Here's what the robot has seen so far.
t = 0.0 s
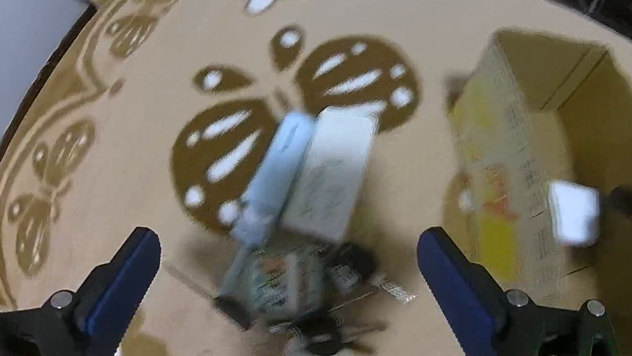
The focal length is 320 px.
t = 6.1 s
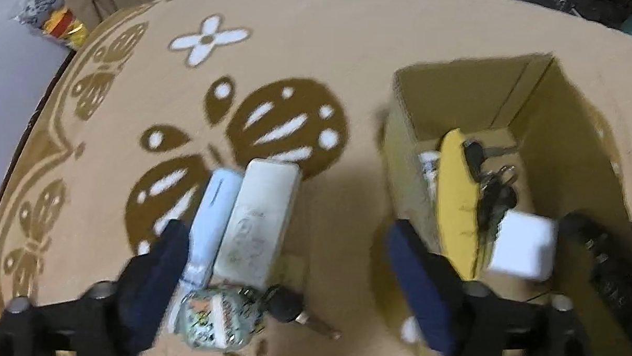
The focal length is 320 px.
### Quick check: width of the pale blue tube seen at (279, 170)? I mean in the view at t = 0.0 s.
1.2 inches

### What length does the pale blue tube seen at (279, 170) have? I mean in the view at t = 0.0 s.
4.6 inches

